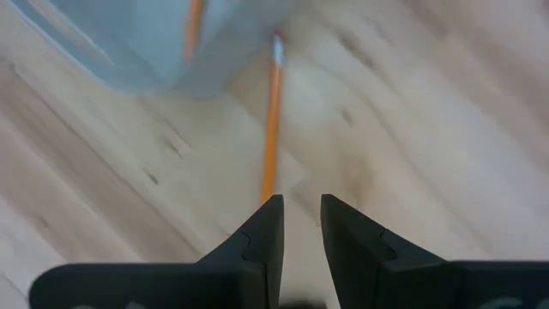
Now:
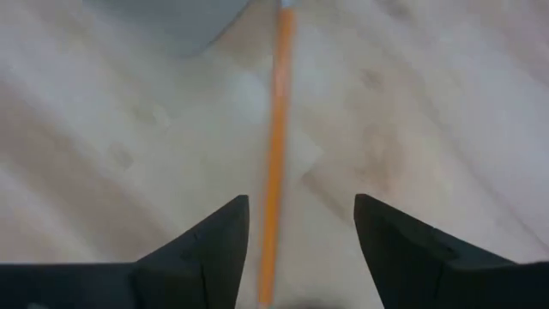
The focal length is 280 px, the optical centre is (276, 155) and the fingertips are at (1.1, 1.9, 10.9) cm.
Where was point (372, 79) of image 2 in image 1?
[348, 115]
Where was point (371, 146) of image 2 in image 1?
[348, 168]
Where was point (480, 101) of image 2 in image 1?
[437, 133]
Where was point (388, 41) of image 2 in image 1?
[360, 85]
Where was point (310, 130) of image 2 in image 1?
[298, 156]
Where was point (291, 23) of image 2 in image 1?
[280, 78]
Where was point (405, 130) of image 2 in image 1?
[375, 155]
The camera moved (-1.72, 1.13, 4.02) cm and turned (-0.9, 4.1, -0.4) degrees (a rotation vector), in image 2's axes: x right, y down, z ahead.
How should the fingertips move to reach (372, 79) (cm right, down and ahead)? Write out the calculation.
Match in image 1: (348, 115)
Lens distortion: small
With the camera's turn undone = (348, 115) rotated by (0.9, -4.1, 0.4) degrees = (327, 112)
Shift in x = 327 - 372 = -45 px
Pixels from centre = 327 - 276 = 51 px
Depth = (focal length × move right - pixels from centre × move ahead) / shift = (280 × (-1.72) - 51 × 4.02) / (-45) = (-481.6 - 205.02) / (-45) = -686.62 / (-45) = 15.3 cm
Right of the camera = (x - centre x) × depth / focal length = (372 - 276) × 15.3 / 280 = 5.2 cm
Down from the camera = (y - centre y) × depth / focal length = (79 - 155) × 15.3 / 280 = -4.2 cm
Offset = (right, down, depth) - fingertips = (5.2, -4.2, 15.3) - (1.1, 1.9, 10.9) = (4.1, -6.1, 4.4) cm
Between the fingers? no
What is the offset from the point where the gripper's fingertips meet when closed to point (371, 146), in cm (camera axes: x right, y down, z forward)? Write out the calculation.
Match in image 1: (348, 168)
Lens distortion: small
With the camera's turn undone = (348, 168) rotated by (0.9, -4.1, 0.4) degrees = (327, 164)
Shift in x = 327 - 371 = -44 px
Pixels from centre = 327 - 276 = 51 px
Depth = (focal length × move right - pixels from centre × move ahead) / shift = (280 × (-1.72) - 51 × 4.02) / (-44) = (-481.6 - 205.02) / (-44) = -686.62 / (-44) = 15.6 cm
Right of the camera = (x - centre x) × depth / focal length = (371 - 276) × 15.6 / 280 = 5.3 cm
Down from the camera = (y - centre y) × depth / focal length = (146 - 155) × 15.6 / 280 = -0.5 cm
Offset = (right, down, depth) - fingertips = (5.3, -0.5, 15.6) - (1.1, 1.9, 10.9) = (4.2, -2.4, 4.7) cm
Between the fingers? no
